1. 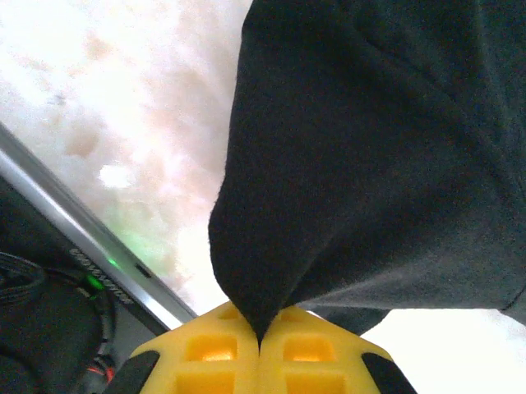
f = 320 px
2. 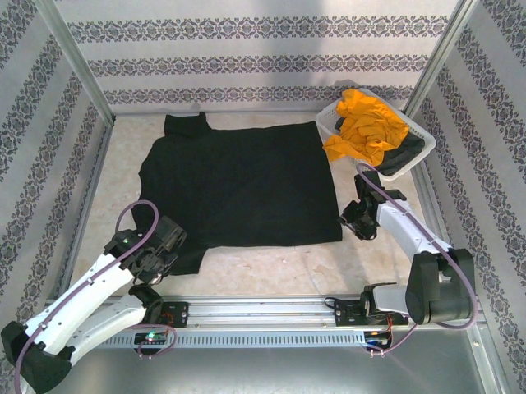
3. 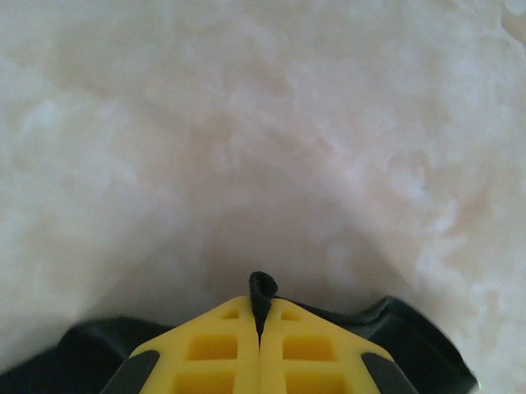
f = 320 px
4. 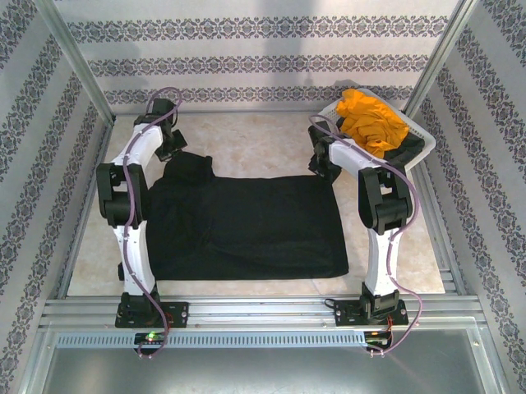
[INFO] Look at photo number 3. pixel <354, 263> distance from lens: 16.5 centimetres
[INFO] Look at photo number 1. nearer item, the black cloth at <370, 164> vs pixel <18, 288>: pixel <18, 288>
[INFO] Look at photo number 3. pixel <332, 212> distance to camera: 16.1 centimetres
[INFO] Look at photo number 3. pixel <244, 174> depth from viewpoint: 15.3 centimetres
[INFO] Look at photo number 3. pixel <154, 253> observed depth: 15.1 centimetres
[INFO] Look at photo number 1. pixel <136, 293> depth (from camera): 18.5 centimetres
